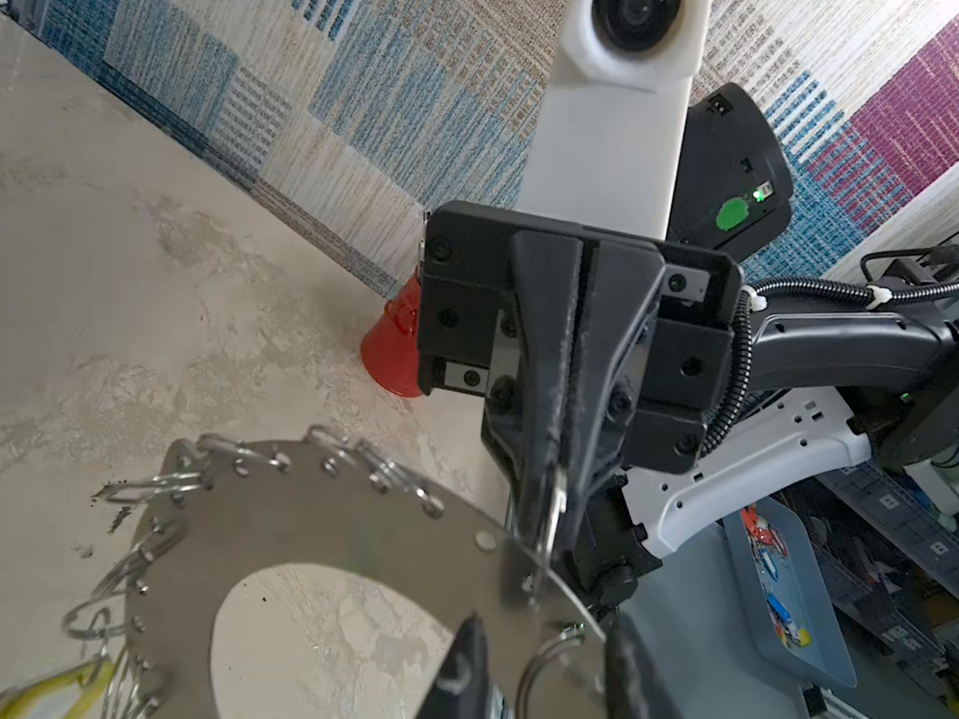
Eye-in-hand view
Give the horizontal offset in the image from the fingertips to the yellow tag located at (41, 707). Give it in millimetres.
left: 249 millimetres
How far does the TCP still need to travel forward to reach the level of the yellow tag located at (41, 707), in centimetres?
approx. 10.2 centimetres
